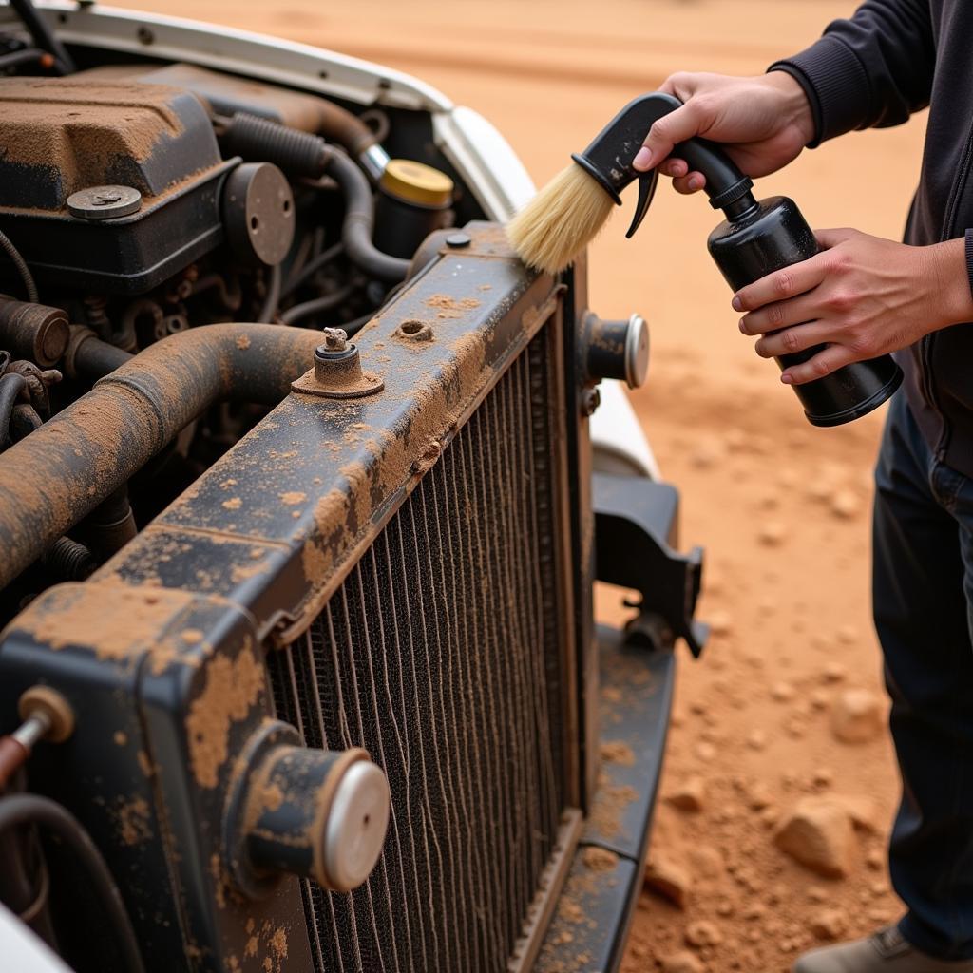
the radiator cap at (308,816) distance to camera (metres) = 0.9
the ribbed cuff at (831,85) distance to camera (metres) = 1.5
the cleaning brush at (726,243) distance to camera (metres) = 1.3
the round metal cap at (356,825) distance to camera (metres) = 1.0
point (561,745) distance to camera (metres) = 1.5
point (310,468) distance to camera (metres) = 1.1
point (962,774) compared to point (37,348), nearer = point (37,348)
